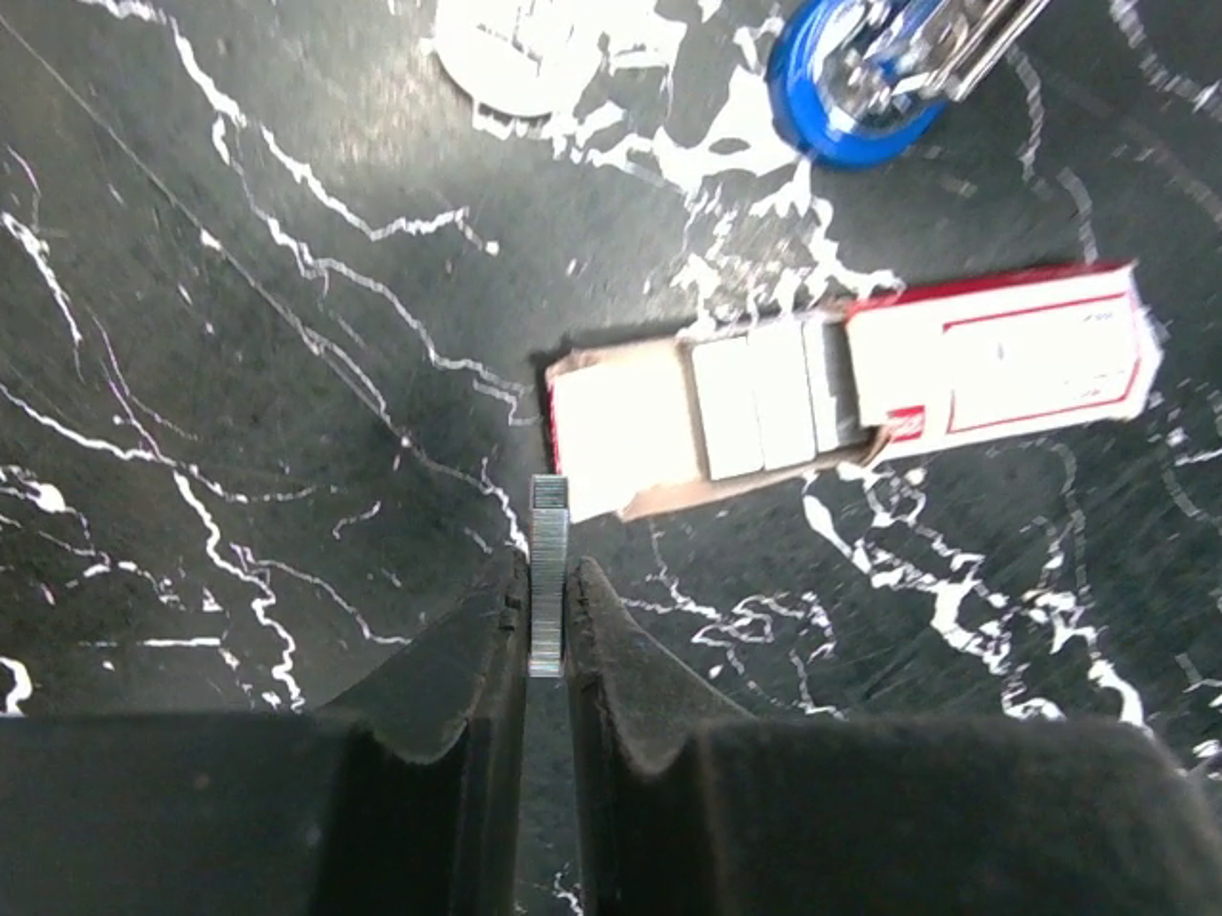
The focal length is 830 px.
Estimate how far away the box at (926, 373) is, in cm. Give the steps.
Actual size ≈ 13.3 cm
Edge pixels: (554, 444), (1153, 330)
Apparent size = sqrt((1153 - 554)^2 + (444 - 330)^2) = 610 px
Depth = focal length * actual size / apparent size = 830 * 13.3 / 610 = 18.1 cm
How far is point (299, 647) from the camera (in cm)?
20.2
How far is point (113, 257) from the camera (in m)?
0.17
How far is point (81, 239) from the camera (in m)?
0.17
